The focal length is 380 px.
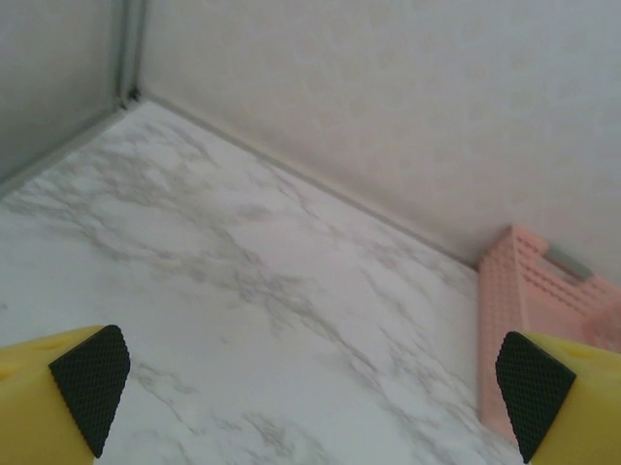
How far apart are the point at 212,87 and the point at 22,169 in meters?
0.26

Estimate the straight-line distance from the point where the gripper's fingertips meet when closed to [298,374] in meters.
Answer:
0.28

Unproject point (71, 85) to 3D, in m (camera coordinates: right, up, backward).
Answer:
(-0.290, 0.179, -0.458)

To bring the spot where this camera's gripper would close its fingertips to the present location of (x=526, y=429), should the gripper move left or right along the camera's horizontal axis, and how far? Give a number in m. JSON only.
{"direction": "right", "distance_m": 0.048}

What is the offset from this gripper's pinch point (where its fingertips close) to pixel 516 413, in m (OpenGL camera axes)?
(0.048, -0.013, 0.006)

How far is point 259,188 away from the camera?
19.63 inches

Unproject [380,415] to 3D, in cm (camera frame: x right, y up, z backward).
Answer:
(6.8, -17.4, -35.6)

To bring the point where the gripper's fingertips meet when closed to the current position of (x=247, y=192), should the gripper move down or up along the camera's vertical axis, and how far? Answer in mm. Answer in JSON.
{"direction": "up", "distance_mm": 80}

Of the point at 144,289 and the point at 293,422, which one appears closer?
the point at 293,422

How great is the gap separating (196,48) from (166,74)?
0.07 metres

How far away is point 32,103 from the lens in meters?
0.41

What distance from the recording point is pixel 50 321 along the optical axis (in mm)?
294

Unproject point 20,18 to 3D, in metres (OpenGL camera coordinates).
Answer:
(-0.271, 0.200, -0.353)

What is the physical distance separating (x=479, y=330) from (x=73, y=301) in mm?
450

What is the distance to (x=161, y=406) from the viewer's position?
288mm

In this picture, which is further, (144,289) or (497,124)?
(497,124)

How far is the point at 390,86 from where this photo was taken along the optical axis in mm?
467

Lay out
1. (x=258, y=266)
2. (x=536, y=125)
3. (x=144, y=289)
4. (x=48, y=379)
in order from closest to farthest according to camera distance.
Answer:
(x=48, y=379) → (x=144, y=289) → (x=258, y=266) → (x=536, y=125)

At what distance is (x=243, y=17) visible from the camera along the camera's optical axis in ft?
1.52

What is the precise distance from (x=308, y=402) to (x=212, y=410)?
0.280ft

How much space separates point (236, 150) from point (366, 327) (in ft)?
0.97

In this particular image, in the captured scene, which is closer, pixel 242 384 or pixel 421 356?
pixel 242 384

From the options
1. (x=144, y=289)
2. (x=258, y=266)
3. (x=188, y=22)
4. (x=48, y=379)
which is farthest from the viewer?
(x=188, y=22)

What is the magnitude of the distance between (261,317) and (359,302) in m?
0.12

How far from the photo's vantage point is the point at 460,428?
381 millimetres

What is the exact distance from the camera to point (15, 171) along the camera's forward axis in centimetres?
37.5

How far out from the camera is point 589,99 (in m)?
0.42
